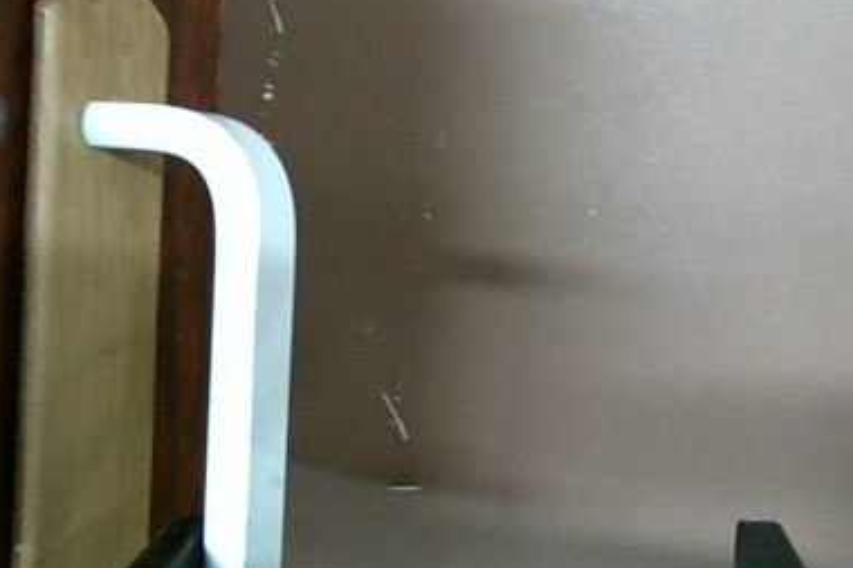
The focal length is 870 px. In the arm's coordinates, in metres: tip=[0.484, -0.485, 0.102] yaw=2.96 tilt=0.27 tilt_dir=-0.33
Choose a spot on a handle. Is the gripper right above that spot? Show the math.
Handle: at (252, 203)
Spot straight below the gripper: (598, 392)
Offset right in the picture ≈ -0.025 m
Offset up in the picture ≈ 0.067 m
Picture right, in the arm's axes = (cos(yaw), sin(yaw)) = (cos(2.96), sin(2.96)) = (-0.984, 0.181)
Picture up, in the arm's axes = (-sin(yaw), cos(yaw)) = (-0.181, -0.984)
Move = offset right * picture right + offset up * picture up = -0.025 * (-0.984, 0.181) + 0.067 * (-0.181, -0.984) = (0.012, -0.070) m
Goal = tip + move = (0.484, -0.485) + (0.012, -0.070) = (0.496, -0.555) m
Length of the move = sqrt(0.012^2 + (-0.070)^2) = 0.071 m
Lined up (within 0.02 m)? 0.071 >= 0.02, so no
